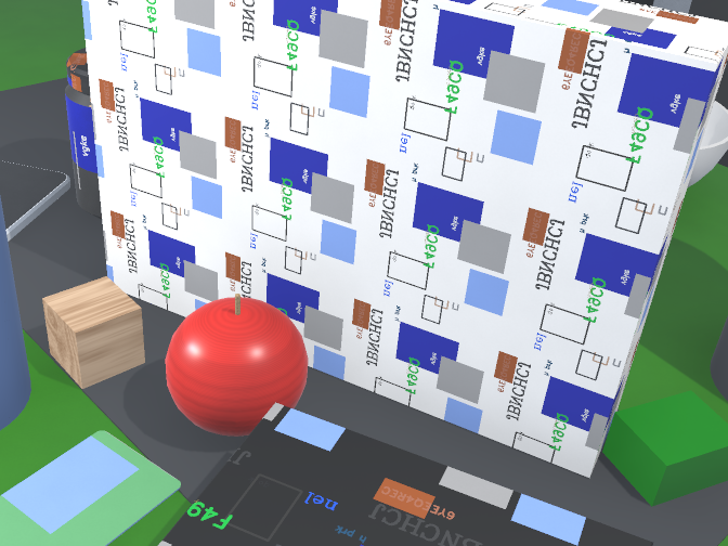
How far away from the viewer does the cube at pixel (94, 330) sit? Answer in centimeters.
roughly 42.8 cm
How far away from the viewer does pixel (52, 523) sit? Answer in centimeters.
roughly 36.9 cm
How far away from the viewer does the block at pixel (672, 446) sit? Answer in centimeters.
roughly 40.1 cm
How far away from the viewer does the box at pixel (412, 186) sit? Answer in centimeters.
roughly 38.6 cm
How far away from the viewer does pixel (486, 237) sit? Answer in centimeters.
roughly 38.0 cm
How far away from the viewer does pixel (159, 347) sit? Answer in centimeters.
roughly 47.2 cm
